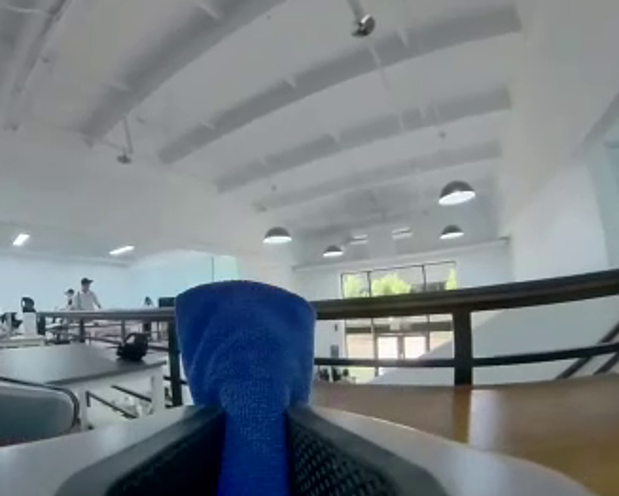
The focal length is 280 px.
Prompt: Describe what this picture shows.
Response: A blue, textured object stands upright between two dark gripper jaws in a bright, white, high-ceilinged room with railings, tables, hanging dome lamps and a couple of people in the distance.

Prompt: distance from camera to point (358, 42)?
Response: It's roughly 289 cm from the lens.

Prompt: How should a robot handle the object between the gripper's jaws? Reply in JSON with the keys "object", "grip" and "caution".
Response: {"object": "blue textured item", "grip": "hold it between both jaws with light, even pressure", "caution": "move slowly and keep it clear of the railing"}

Prompt: How far off is the point at (245, 426) from whoever took this picture?
Response: That's 9 cm.

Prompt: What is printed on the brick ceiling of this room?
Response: The ceiling isn't brick; it's plain white with beams.

Prompt: Can you tell how far point (483, 95) is from the camera?
Response: Point (483, 95) sits about 367 cm away.

Prompt: How far away does point (343, 165) sit from the point where this was shot?
Response: Estimated at 514 cm.

